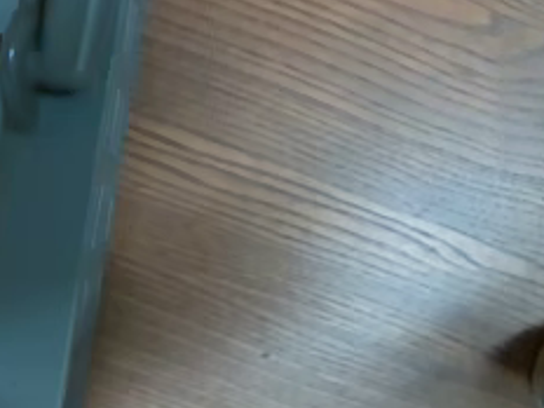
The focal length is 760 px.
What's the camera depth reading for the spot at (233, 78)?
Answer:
415 mm.
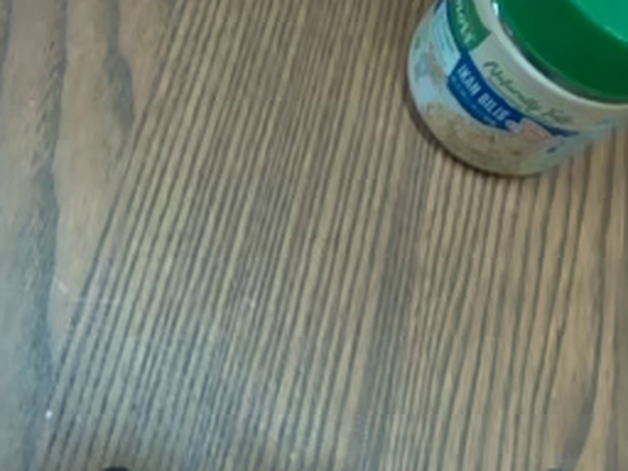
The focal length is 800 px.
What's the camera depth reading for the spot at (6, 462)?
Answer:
199 mm.
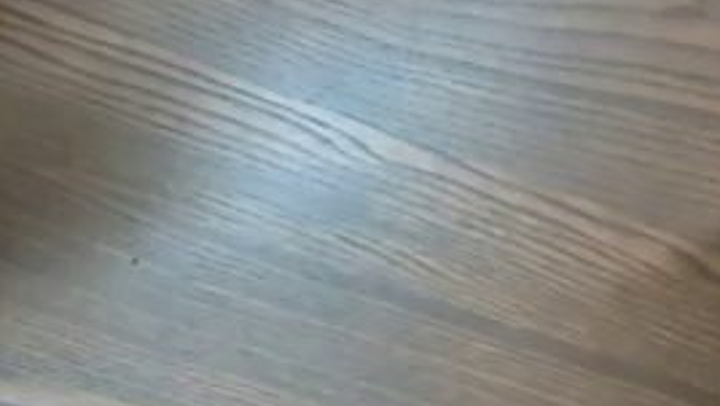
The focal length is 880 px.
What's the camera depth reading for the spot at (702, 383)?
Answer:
492 mm.
